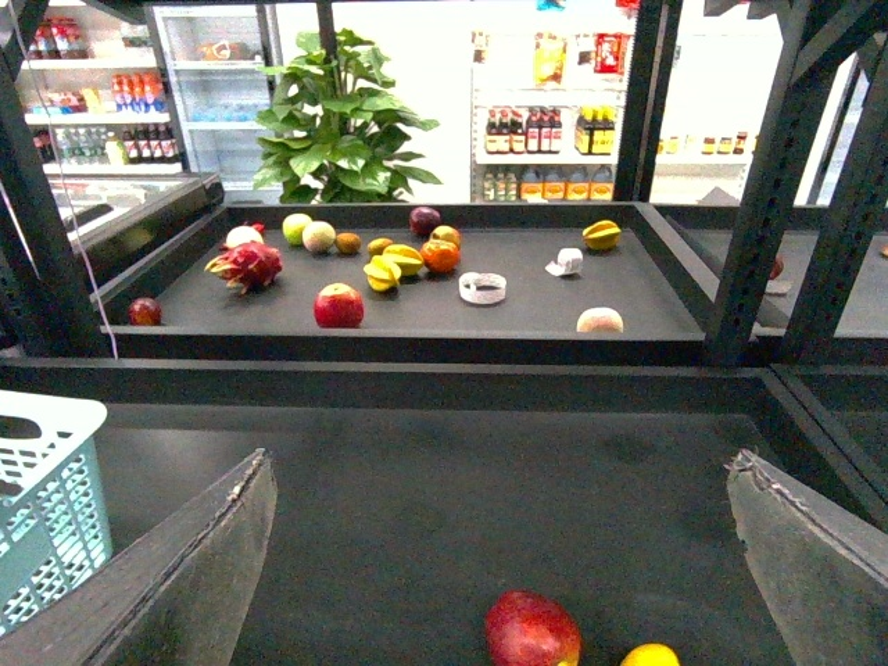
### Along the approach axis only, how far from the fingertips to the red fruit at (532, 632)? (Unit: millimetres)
Close to 208 mm.

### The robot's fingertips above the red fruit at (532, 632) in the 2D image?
Yes.

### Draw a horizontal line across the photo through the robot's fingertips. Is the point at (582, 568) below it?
Yes.

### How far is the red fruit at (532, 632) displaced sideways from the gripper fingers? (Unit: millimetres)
It's 67 mm to the right.

